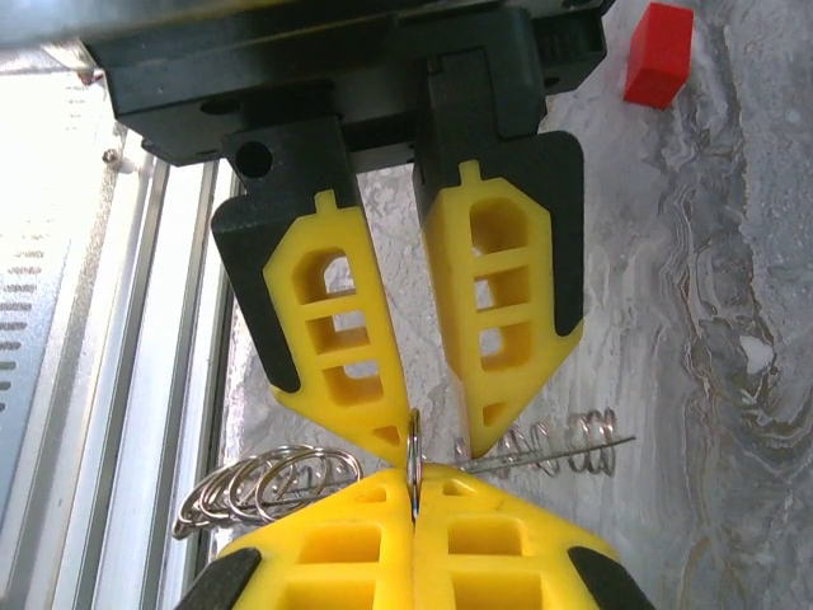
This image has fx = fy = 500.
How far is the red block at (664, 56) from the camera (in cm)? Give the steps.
True size ~ 4.0 cm
Opposite edges: (630, 51), (690, 60)
Apparent size = sqrt((690 - 630)**2 + (60 - 51)**2) = 61 px
Depth = focal length * true size / apparent size = 500 * 4.0 / 61 = 32.8 cm
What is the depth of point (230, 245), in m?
0.088
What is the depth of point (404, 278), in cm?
28.3
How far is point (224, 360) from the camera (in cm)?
26.5
